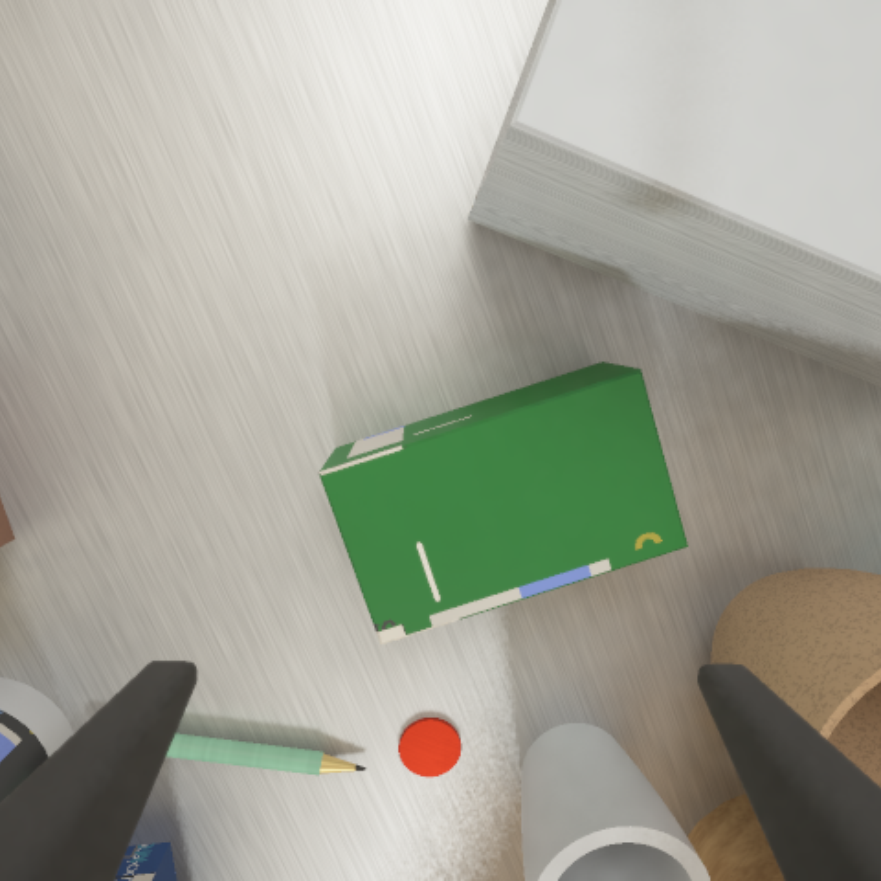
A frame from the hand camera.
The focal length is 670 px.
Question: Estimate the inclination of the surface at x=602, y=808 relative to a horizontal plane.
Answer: 87 degrees

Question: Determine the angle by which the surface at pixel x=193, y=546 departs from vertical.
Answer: 90 degrees

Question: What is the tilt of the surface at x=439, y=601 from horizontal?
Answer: 0 degrees

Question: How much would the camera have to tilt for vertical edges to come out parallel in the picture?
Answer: 80 degrees

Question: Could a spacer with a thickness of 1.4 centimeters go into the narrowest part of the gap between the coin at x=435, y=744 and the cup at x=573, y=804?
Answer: yes

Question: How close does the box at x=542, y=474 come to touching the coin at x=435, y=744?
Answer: 4.8 centimeters

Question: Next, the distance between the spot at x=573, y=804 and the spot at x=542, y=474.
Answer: 9.6 centimeters

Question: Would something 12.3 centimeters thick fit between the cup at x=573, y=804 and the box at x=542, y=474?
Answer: no

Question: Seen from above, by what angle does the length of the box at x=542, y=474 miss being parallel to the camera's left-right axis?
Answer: 18 degrees

